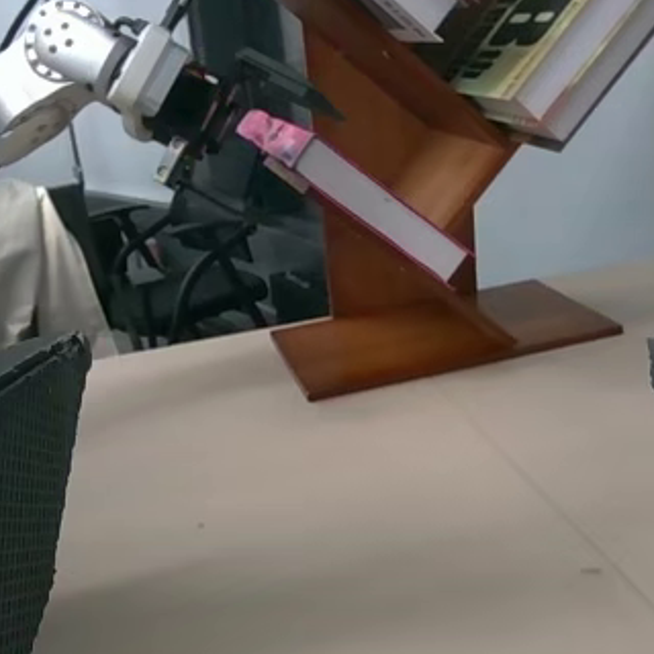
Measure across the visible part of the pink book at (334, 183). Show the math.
Actual size: about 19.5 cm
Edge pixels: (245, 116), (454, 273)
Apparent size = sqrt((454 - 245)^2 + (273 - 116)^2) = 261 px
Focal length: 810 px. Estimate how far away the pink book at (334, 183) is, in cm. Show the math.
Distance = focal length * actual size / apparent size = 810 * 19.5 / 261 = 60.5 cm
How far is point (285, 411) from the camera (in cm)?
65.9
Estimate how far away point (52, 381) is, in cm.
8.9
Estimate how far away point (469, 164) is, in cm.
70.1
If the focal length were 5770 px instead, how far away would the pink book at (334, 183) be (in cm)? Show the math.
Distance = focal length * actual size / apparent size = 5770 * 19.5 / 261 = 431.1 cm
